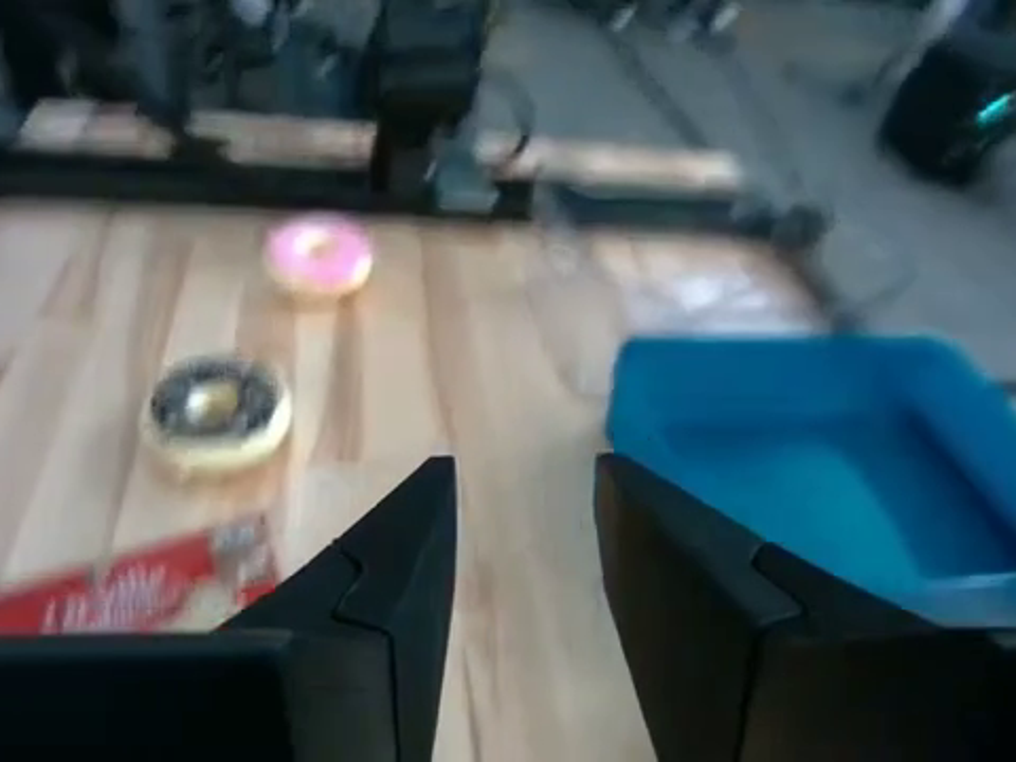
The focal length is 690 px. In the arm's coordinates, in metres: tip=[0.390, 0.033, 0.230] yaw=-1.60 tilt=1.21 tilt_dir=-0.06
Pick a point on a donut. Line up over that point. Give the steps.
Donut: pixel (320, 257)
Going straight down, the gripper lands: below the picture
Offset right in the picture ≈ -0.113 m
Offset up in the picture ≈ 0.382 m
Picture right, in the arm's axes = (cos(yaw), sin(yaw)) = (cos(-1.60), sin(-1.60)) = (-0.029, -1.000)
Picture up, in the arm's axes = (-sin(yaw), cos(yaw)) = (1.000, -0.029)
Move = offset right * picture right + offset up * picture up = -0.113 * (-0.029, -1.000) + 0.382 * (1.000, -0.029) = (0.385, 0.102) m
Target = tip + move = (0.390, 0.033) + (0.385, 0.102) = (0.775, 0.135) m
Length of the move = sqrt(0.385^2 + 0.102^2) = 0.398 m
Lined up before the move (within 0.02 m)? 0.398 >= 0.02, so no
